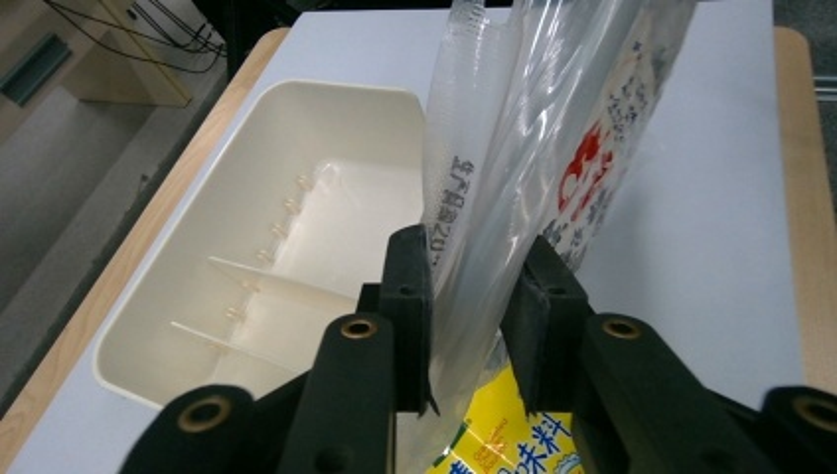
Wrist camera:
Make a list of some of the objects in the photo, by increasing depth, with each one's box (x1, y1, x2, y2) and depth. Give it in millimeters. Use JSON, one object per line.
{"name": "yellow plastic packet", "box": [426, 365, 582, 474], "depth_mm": 246}
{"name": "white plastic tray", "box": [95, 81, 424, 405], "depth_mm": 368}

